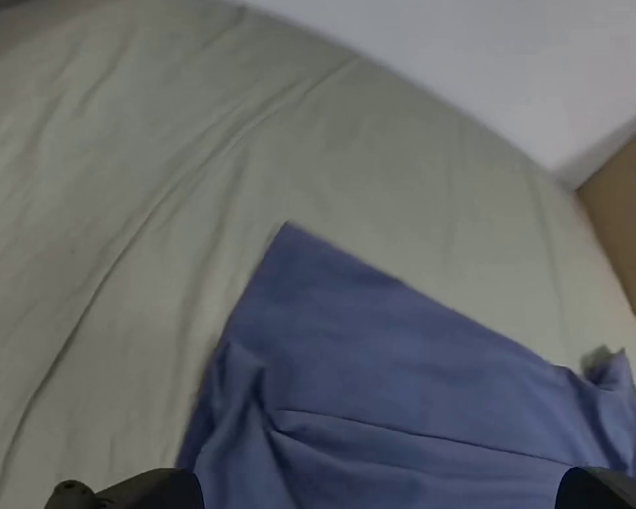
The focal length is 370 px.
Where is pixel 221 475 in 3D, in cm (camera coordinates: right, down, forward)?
(-6.0, 12.4, 18.6)

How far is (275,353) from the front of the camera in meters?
0.251

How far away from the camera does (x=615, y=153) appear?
853 millimetres

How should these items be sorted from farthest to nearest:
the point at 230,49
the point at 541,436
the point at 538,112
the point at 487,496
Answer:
the point at 538,112
the point at 230,49
the point at 541,436
the point at 487,496

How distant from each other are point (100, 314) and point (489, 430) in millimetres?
318

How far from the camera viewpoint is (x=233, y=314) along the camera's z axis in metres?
0.259

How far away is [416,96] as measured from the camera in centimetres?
74.9

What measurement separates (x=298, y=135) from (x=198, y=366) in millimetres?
307

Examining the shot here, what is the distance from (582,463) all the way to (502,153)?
703 mm

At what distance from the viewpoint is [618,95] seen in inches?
28.82

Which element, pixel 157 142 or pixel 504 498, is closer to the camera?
pixel 504 498

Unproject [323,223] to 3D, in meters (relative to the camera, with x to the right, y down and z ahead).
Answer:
(0.005, -0.030, 0.357)

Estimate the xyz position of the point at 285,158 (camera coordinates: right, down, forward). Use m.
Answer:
(-0.036, -0.105, 0.400)

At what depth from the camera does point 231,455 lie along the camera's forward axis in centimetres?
19.5

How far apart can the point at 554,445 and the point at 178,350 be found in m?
0.359

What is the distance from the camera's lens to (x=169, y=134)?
13.86 inches

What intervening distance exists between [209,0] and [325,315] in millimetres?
754

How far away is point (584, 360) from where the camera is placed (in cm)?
40.6

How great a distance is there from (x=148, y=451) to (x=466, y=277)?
0.358 metres

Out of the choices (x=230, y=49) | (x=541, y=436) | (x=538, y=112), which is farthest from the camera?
(x=538, y=112)

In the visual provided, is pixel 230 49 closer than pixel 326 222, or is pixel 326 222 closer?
pixel 326 222

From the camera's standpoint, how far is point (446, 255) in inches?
16.05
